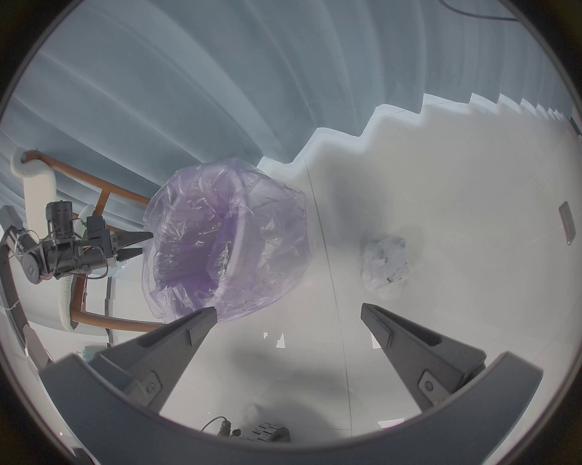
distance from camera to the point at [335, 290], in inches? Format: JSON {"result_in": 11.9}
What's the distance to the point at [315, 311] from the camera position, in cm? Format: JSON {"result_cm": 30.9}
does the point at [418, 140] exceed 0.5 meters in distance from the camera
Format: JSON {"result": false}
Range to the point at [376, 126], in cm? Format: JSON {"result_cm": 35.4}
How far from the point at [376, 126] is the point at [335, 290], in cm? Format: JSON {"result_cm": 45.0}
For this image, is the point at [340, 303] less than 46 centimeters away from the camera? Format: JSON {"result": true}
